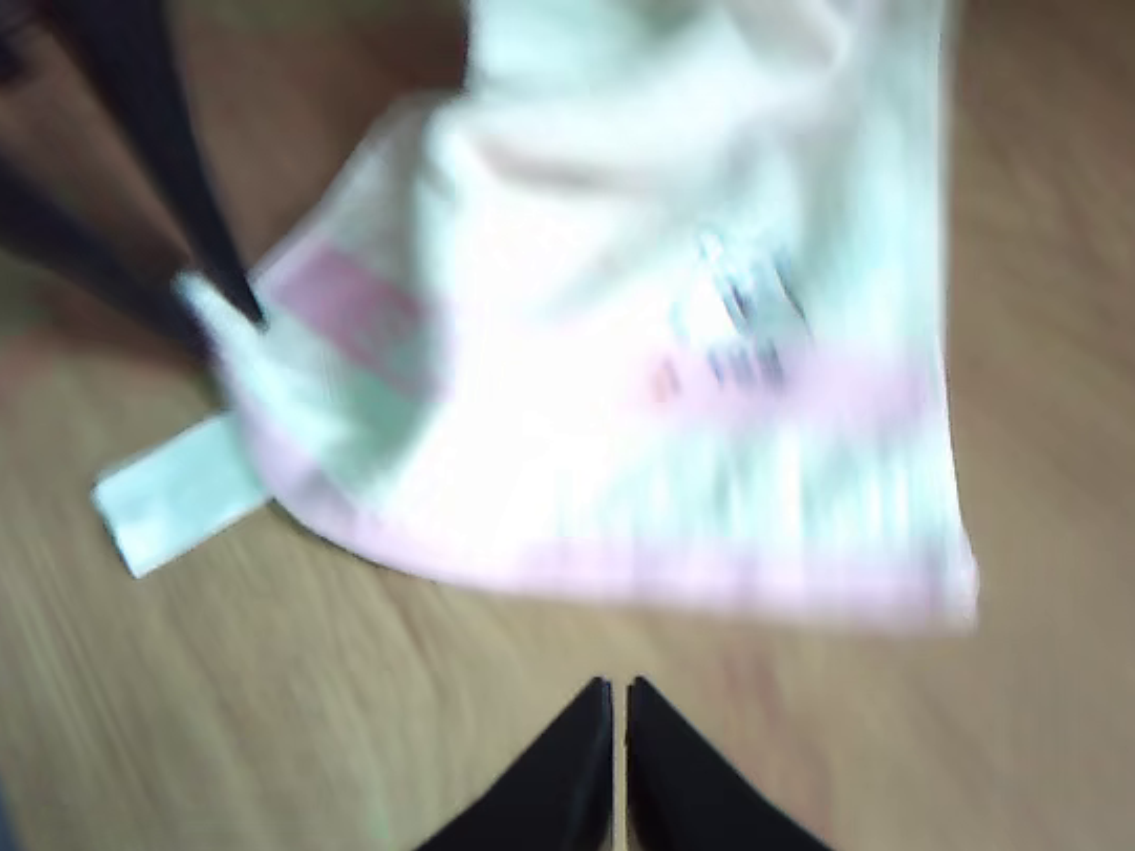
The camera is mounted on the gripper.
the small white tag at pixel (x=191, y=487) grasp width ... 4 centimeters
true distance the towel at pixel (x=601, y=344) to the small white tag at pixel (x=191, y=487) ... 11 centimeters
